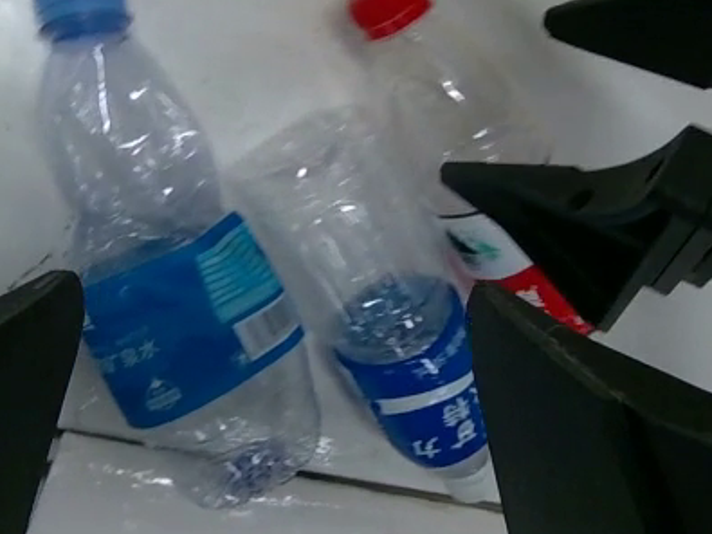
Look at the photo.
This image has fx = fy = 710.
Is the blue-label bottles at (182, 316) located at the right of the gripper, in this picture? Nope.
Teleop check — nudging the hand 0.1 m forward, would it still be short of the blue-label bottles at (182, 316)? Nope.
